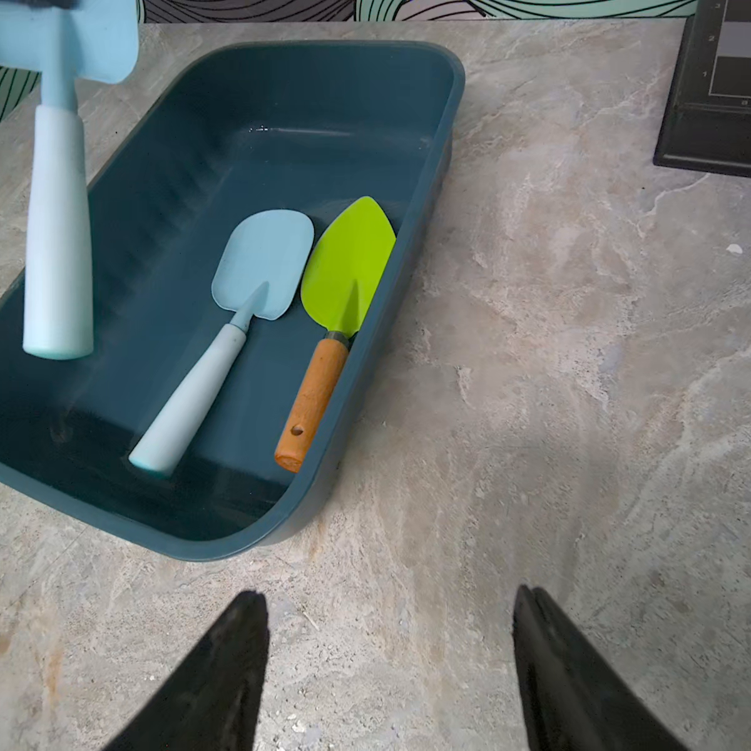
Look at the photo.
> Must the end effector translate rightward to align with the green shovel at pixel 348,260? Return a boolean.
False
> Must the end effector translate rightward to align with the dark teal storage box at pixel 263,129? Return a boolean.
False
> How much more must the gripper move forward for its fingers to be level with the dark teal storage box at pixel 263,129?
~0.390 meters.
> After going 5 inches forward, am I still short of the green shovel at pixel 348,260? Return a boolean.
True
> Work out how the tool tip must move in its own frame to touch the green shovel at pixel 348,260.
0.023 meters left, 0.021 meters up, 0.238 meters forward.
